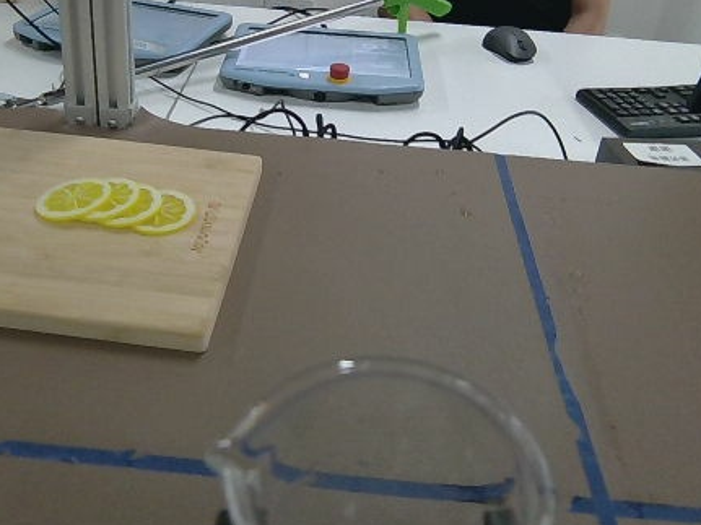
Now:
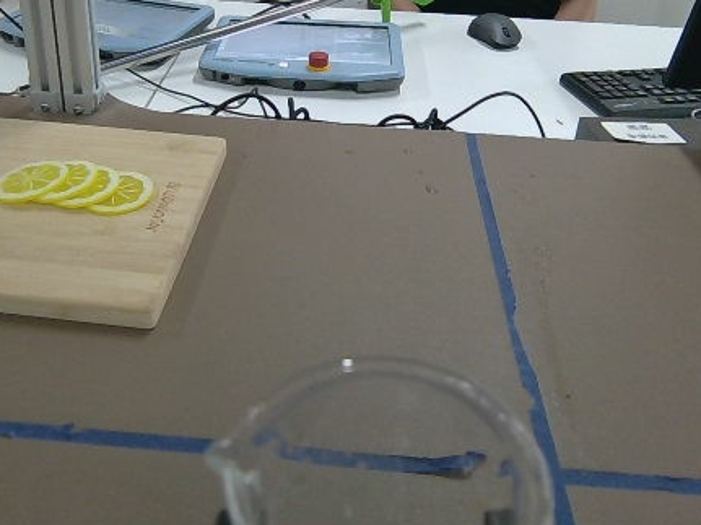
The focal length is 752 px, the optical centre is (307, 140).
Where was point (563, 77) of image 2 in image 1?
[579, 92]
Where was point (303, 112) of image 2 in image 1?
[330, 128]
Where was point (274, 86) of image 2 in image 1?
[295, 97]
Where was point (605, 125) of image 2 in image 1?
[627, 147]
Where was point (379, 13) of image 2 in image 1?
[395, 23]
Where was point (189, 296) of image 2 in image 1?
[236, 319]
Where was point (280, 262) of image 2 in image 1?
[323, 285]
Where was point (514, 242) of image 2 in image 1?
[550, 269]
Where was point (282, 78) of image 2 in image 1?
[303, 89]
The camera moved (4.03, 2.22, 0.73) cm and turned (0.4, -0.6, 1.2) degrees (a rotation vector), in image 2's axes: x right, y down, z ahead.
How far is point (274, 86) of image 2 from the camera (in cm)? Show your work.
Match in image 1: (295, 97)
Lens distortion: small
With the camera's turn undone = (295, 97) rotated by (-0.4, 0.6, -1.2) degrees = (302, 102)
Shift in x = 302 - 274 = 28 px
Pixels from centre = 302 - 307 = -5 px
Depth = (focal length * move right - pixels from centre * move ahead) / shift = (752 * 4.03 - (-5) * 0.73) / 28 = (3030.56 - (-3.65)) / 28 = 3034.21 / 28 = 108.4 cm
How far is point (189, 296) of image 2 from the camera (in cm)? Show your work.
Match in image 1: (236, 319)
Lens distortion: small
With the camera's turn undone = (236, 319) rotated by (-0.4, 0.6, -1.2) degrees = (248, 326)
Shift in x = 248 - 189 = 59 px
Pixels from centre = 248 - 307 = -59 px
Depth = (focal length * move right - pixels from centre * move ahead) / shift = (752 * 4.03 - (-59) * 0.73) / 59 = (3030.56 - (-43.07)) / 59 = 3073.63 / 59 = 52.1 cm
